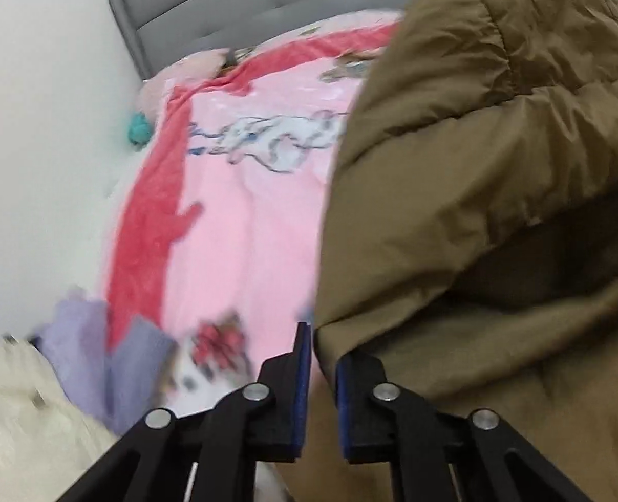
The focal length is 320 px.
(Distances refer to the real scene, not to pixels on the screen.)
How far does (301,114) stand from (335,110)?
0.070 m

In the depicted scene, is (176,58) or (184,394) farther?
(176,58)

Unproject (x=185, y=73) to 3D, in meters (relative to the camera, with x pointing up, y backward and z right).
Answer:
(0.594, -0.891, -0.422)

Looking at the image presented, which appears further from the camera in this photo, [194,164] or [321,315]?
[194,164]

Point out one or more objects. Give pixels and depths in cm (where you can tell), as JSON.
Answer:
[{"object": "brown padded jacket", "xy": [510, 221]}, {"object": "lavender cloth", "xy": [95, 349], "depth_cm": 31.4}, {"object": "pink cartoon blanket", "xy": [249, 231], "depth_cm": 40.1}]

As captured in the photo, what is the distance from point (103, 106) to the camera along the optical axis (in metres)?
0.825

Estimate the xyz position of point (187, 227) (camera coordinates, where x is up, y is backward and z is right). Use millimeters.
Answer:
(35, -450, -182)

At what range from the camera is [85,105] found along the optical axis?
0.729m

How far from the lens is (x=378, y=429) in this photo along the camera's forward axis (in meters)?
0.064

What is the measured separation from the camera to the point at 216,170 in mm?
537

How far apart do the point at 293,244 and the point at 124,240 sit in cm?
31.6

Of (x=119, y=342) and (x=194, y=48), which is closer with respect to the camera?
(x=119, y=342)

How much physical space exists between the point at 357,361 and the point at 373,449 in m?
0.031

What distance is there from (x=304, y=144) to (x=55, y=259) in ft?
1.965

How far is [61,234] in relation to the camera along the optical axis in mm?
584

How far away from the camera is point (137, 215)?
511 millimetres

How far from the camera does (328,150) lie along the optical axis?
476 millimetres

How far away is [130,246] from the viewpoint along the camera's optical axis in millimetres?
466
